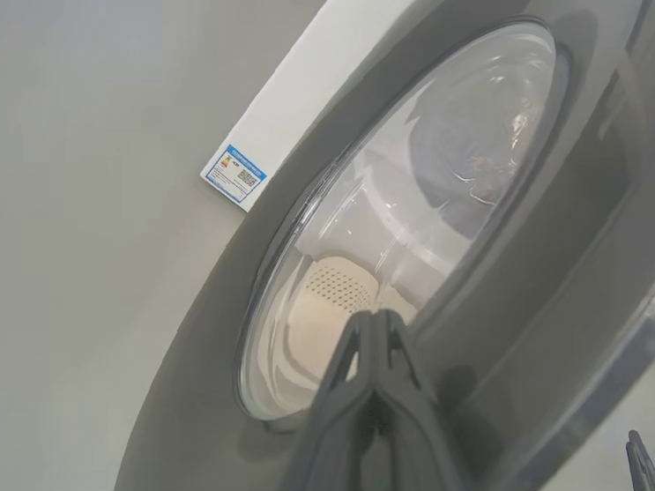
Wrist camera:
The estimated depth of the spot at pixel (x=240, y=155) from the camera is sixty-six centimetres.
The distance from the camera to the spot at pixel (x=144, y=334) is sixty-one centimetres.
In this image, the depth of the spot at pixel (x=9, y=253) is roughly fifty-seven centimetres.
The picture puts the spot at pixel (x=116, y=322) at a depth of sixty centimetres.
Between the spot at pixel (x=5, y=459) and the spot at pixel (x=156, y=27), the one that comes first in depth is the spot at pixel (x=5, y=459).
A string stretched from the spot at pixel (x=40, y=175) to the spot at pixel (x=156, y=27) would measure thirty-four centimetres.
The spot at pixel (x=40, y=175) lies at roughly sixty-two centimetres from the camera.
